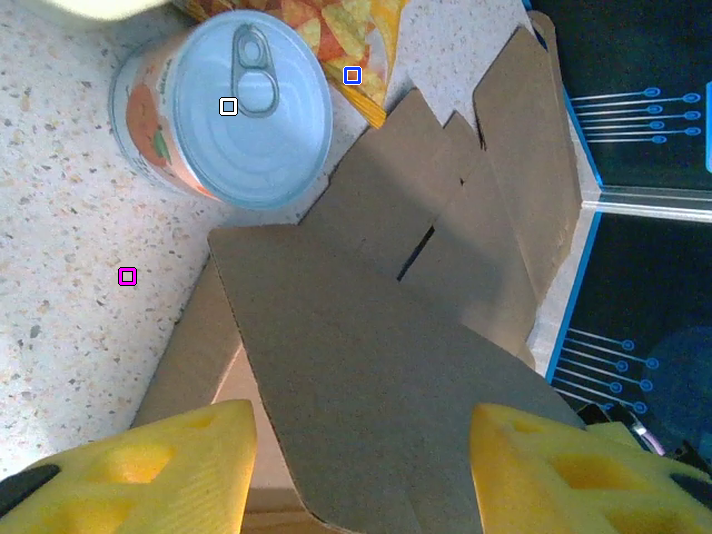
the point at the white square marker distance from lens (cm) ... 16.2
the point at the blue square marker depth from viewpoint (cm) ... 24.1
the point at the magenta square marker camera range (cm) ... 20.5
